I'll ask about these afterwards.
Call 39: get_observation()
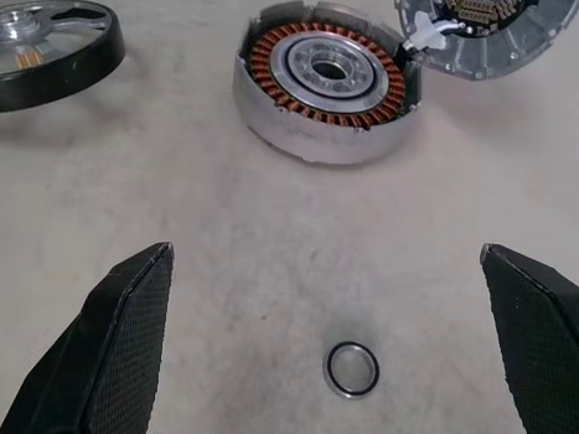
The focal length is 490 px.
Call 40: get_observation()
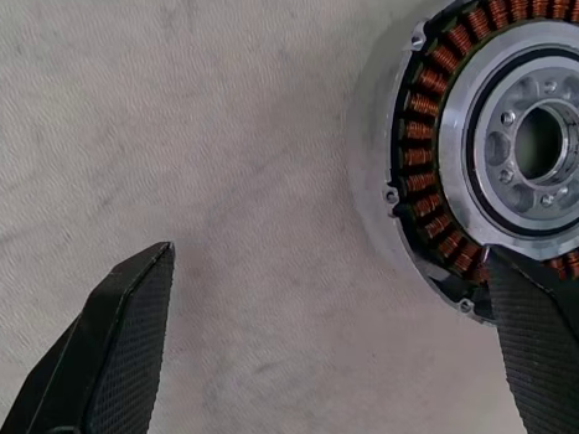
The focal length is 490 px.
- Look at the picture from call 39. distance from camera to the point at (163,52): 24.6cm
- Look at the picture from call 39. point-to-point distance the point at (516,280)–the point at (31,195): 17.2cm
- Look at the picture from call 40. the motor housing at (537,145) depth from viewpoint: 12.1cm
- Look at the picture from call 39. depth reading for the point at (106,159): 20.2cm
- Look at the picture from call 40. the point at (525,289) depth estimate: 8.7cm
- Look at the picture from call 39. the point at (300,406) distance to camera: 16.2cm
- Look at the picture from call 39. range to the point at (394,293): 19.3cm
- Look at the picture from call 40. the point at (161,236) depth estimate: 11.5cm
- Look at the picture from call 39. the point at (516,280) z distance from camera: 9.1cm
